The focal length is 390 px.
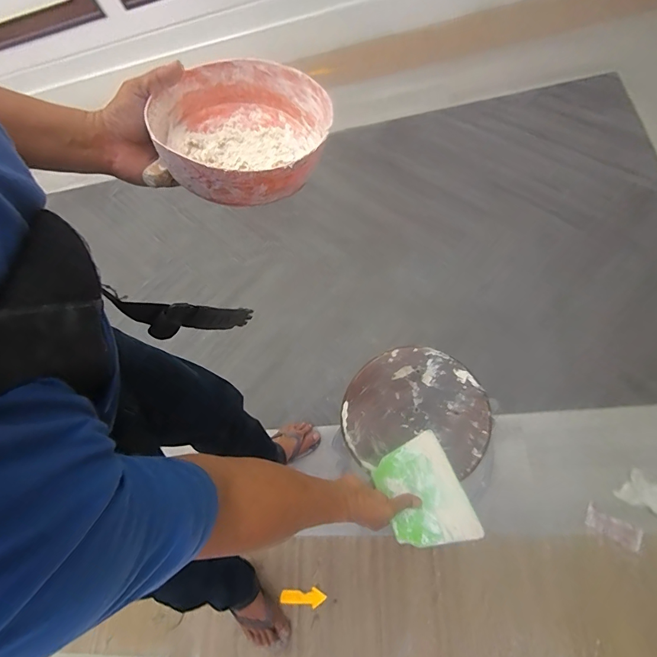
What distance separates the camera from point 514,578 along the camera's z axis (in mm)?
933

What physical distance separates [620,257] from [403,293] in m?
0.66

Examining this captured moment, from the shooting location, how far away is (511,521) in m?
0.98

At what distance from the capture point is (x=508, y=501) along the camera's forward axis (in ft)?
3.28

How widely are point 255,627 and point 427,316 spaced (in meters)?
0.98

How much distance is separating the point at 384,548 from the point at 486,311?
753 millimetres

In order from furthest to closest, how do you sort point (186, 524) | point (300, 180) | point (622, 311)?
point (622, 311) → point (300, 180) → point (186, 524)

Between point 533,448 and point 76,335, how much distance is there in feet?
3.65

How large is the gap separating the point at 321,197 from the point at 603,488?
1298 mm

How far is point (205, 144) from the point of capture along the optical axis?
48.2cm

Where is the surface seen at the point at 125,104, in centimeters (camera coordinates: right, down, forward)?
(-23.0, -25.4, 43.9)

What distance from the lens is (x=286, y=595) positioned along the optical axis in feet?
3.38

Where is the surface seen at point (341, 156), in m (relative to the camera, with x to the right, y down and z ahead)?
(0.055, -0.706, 1.587)

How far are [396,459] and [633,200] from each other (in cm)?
121.8

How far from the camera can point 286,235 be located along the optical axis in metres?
1.52

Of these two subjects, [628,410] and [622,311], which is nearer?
[628,410]

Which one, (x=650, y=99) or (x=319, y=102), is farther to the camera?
(x=650, y=99)

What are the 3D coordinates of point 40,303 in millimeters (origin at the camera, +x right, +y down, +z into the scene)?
(-160, -14, 215)

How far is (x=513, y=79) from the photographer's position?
157.4 cm

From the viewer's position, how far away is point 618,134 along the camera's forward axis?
1.35 m

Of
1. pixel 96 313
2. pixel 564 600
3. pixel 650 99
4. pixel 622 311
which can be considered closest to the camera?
pixel 96 313

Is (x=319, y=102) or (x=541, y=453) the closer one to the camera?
(x=319, y=102)

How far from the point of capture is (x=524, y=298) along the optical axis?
3.970ft
